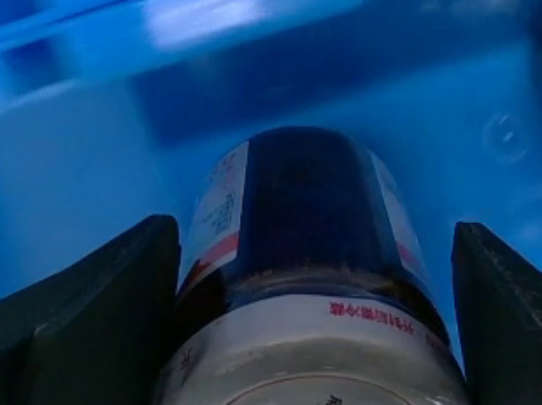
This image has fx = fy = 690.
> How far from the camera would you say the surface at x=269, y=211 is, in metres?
Somewhere near 0.146 m.
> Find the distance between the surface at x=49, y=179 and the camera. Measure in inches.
About 9.1 in.
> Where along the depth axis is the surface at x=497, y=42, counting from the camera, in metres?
0.208 m from the camera.
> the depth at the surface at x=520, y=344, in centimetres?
Estimated at 8.5 cm.
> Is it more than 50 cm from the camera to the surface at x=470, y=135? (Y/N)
N
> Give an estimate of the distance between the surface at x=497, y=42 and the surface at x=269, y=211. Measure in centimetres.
Roughly 10.8 cm in a straight line.
